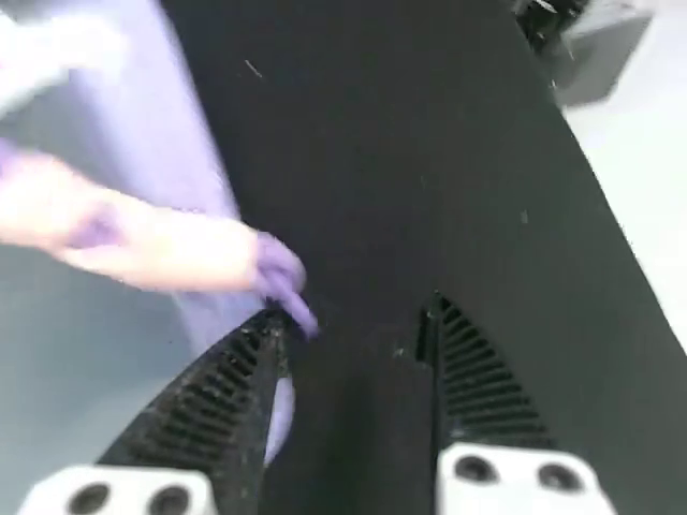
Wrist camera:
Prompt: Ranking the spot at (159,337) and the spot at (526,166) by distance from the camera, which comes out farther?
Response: The spot at (526,166) is farther.

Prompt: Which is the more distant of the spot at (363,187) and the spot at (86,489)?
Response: The spot at (363,187) is more distant.

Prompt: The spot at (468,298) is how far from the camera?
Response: About 185 mm.

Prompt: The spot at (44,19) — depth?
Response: About 109 mm.

